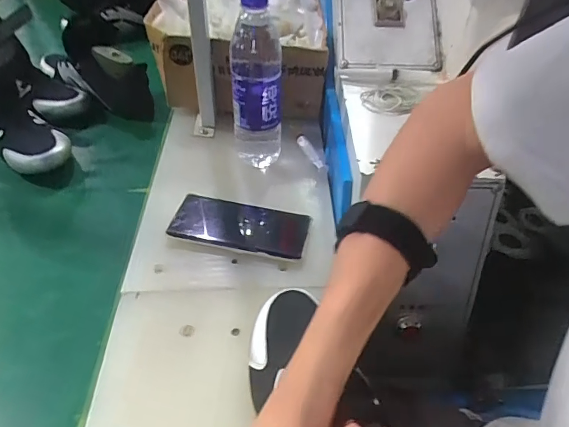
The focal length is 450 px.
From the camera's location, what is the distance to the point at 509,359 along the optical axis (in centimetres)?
58.0

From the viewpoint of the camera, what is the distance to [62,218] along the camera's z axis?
0.634 meters

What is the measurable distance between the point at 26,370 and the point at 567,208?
50.8 centimetres

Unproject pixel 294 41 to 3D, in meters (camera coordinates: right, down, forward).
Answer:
(0.018, -0.283, 0.737)

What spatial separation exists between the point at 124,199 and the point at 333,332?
47.7 cm

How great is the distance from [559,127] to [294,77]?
0.508m

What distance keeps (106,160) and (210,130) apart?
0.167 metres

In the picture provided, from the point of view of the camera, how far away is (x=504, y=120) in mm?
262

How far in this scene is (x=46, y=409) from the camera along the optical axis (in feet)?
1.440

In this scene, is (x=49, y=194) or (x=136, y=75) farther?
(x=136, y=75)

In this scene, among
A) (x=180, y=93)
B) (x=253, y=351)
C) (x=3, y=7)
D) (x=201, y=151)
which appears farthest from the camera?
(x=3, y=7)

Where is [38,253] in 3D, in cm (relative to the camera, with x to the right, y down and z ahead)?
(-31.0, 5.0, 58.9)

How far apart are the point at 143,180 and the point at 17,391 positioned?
0.314 m

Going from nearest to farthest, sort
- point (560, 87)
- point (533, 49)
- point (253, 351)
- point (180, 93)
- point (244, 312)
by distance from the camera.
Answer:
point (560, 87), point (533, 49), point (253, 351), point (244, 312), point (180, 93)

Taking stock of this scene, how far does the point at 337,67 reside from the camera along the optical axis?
2.171 ft

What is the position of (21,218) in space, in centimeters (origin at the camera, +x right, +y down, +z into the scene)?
(-35.4, 0.7, 62.8)

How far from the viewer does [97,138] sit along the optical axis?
29.78 inches

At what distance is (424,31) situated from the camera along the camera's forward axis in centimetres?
70.8

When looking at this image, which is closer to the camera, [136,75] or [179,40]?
[179,40]

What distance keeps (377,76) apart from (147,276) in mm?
419

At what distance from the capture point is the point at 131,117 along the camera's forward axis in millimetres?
815

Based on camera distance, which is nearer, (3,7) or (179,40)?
(179,40)

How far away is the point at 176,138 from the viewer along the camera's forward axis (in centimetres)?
67.1
